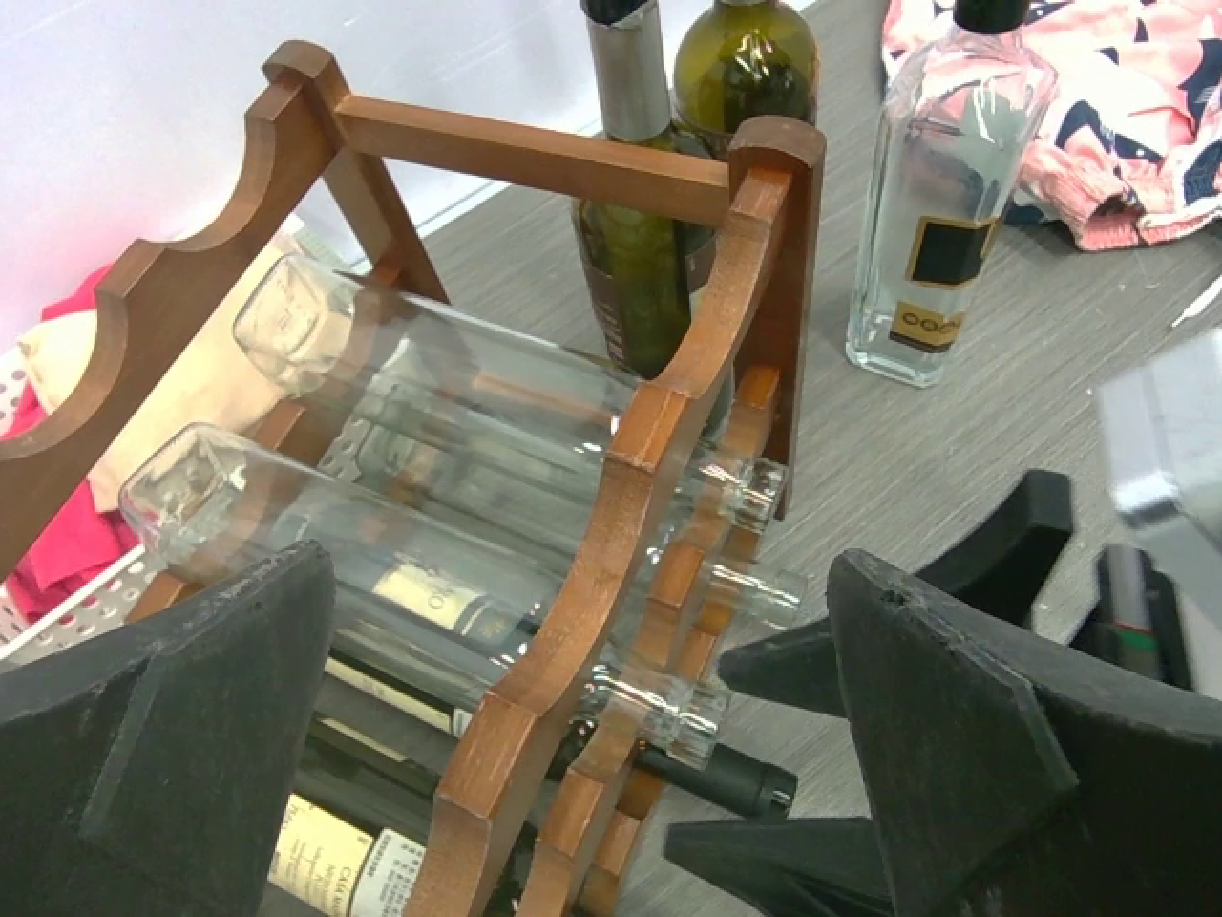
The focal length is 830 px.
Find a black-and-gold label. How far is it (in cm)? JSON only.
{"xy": [953, 239], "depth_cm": 40.6}
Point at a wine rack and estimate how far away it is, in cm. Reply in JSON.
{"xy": [325, 132], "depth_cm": 35.3}
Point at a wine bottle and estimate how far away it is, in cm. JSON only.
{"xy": [442, 600], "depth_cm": 30.8}
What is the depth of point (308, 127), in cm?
34.4
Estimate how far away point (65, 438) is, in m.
0.29
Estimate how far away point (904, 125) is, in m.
0.37
